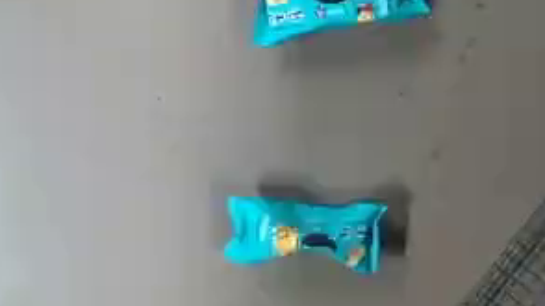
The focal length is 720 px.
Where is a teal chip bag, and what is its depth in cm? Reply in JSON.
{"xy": [267, 227], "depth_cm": 53.6}
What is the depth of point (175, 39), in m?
0.559
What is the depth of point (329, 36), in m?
0.557
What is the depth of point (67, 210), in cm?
58.1
